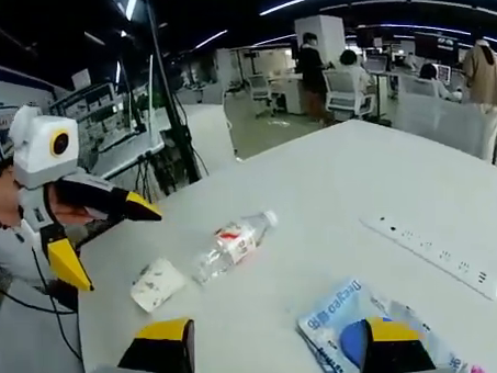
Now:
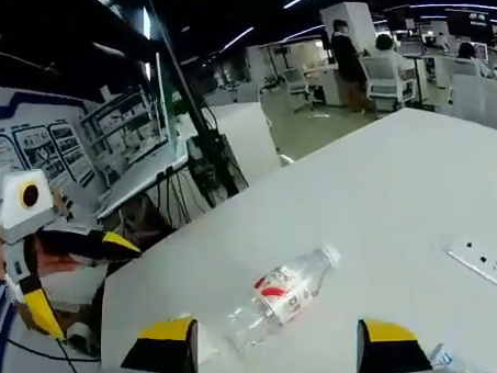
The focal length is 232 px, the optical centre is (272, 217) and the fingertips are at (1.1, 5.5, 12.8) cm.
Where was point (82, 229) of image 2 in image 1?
[104, 185]
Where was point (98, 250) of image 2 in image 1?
[119, 208]
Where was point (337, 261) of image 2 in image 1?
[275, 222]
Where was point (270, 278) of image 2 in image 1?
[226, 228]
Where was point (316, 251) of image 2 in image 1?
[260, 214]
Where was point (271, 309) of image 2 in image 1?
[226, 249]
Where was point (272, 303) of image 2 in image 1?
[227, 244]
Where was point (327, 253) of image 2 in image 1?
[268, 215]
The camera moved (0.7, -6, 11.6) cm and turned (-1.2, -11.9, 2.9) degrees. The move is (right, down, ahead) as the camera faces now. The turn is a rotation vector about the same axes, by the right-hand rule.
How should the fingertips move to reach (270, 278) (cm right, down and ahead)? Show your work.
Match in image 1: (226, 228)
Lens distortion: small
Without the rotation = (226, 228) rotated by (1.2, 11.9, -2.9) degrees = (275, 224)
Disparity in y = 224 - 278 = -54 px
Pixels from centre = 224 - 217 = 7 px
Depth = (focal length * move down - pixels from centre * move ahead) / disparity = (232 * (-6) - 7 * 11.6) / (-54) = (-1392 - 81.2) / (-54) = -1473.2 / (-54) = 27.3 cm
Right of the camera ~ -0.3 cm
Down from the camera ~ 7.3 cm
From the fingertips = (right, down, depth) - fingertips = (-0.3, 7.3, 27.3) - (1.1, 5.5, 12.8) = (-1.4, 1.8, 14.5) cm
Between the fingers? no
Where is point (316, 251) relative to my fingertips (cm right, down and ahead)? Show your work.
Match in image 1: (260, 214)
Lens distortion: small
Without the rotation = (260, 214) rotated by (1.2, 11.9, -2.9) degrees = (308, 208)
Disparity in y = 208 - 251 = -43 px
Pixels from centre = 208 - 217 = -9 px
Depth = (focal length * move down - pixels from centre * move ahead) / disparity = (232 * (-6) - (-9) * 11.6) / (-43) = (-1392 - (-104.4)) / (-43) = -1287.6 / (-43) = 29.9 cm
Right of the camera ~ 5.8 cm
Down from the camera ~ 4.5 cm
From the fingertips = (right, down, depth) - fingertips = (5.8, 4.5, 29.9) - (1.1, 5.5, 12.8) = (4.7, -1.0, 17.1) cm
Between the fingers? no
